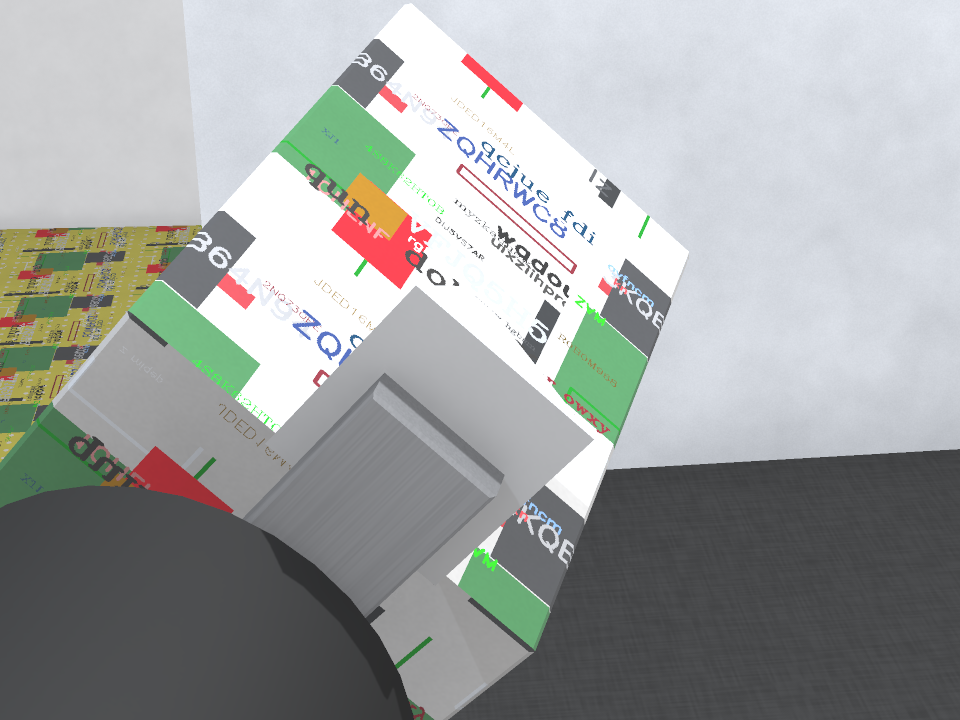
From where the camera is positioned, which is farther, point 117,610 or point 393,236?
point 393,236

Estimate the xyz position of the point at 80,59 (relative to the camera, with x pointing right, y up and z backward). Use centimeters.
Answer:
(-70.4, 53.0, -319.4)

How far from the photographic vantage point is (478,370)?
212mm

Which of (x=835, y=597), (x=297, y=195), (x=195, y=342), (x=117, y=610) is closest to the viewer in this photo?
(x=117, y=610)

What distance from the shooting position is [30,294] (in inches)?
118.36

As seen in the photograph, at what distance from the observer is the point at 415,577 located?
0.847ft

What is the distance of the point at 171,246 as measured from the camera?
3212mm

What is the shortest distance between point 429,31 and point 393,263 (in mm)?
73

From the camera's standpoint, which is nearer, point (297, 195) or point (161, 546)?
point (161, 546)

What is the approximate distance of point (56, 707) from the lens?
0.603 ft

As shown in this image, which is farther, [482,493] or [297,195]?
[297,195]

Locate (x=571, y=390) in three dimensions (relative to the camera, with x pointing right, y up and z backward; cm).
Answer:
(1.5, -0.5, -30.5)

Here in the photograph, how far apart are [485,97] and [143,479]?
11.9 centimetres

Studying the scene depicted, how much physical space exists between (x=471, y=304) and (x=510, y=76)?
56.4 cm

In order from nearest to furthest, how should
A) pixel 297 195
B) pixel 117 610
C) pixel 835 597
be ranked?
pixel 117 610 < pixel 297 195 < pixel 835 597

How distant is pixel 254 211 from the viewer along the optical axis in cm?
27.9

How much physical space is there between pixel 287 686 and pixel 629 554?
1.999 ft

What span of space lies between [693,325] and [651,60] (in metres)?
0.130

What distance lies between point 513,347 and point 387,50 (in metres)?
0.112

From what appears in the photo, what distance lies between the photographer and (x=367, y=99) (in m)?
0.320

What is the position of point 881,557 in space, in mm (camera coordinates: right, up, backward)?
(177, -87, -797)

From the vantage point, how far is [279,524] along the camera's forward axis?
0.220m

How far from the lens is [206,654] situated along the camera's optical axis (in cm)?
19.8
